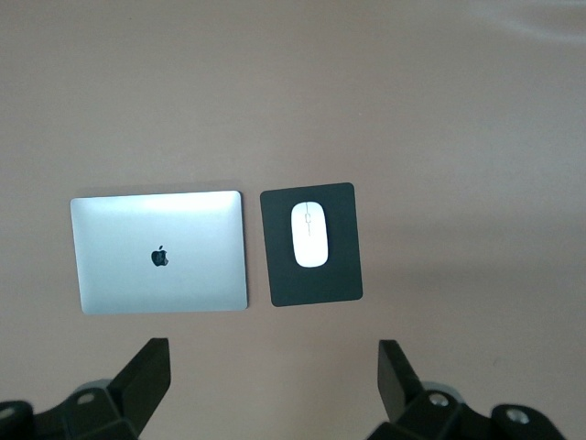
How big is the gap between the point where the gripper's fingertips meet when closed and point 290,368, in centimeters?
52.4

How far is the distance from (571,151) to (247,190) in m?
0.561

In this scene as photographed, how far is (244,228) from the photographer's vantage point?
0.625 meters

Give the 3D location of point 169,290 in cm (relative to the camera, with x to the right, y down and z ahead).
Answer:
(-22.5, 11.8, 63.1)

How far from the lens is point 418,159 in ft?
2.000

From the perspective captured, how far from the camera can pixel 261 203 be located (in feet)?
2.039

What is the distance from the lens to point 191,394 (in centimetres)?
65.7

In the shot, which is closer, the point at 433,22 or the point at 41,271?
the point at 433,22

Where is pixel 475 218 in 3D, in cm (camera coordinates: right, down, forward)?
(31.4, -0.9, 61.6)

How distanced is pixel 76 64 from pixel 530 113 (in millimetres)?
783

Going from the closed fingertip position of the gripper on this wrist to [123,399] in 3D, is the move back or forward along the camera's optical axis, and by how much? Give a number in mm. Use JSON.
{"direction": "back", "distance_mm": 51}

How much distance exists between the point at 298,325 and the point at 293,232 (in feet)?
0.565

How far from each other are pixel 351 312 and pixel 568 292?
386 mm

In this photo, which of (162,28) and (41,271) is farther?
(41,271)

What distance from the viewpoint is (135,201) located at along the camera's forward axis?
61.8 centimetres

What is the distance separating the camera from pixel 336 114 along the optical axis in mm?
605

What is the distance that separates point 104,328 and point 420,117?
678mm

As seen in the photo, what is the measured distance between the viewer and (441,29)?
23.21 inches

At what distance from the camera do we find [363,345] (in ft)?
2.104

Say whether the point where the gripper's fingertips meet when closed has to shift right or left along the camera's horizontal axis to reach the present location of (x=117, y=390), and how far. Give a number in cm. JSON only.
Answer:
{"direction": "left", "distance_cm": 4.7}

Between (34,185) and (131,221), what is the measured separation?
0.618ft

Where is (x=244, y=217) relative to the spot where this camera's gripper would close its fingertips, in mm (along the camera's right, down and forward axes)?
(-79, -73, 460)

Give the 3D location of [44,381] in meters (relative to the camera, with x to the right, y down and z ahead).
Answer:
(-0.472, 0.296, 0.660)

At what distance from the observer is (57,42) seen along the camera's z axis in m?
0.604
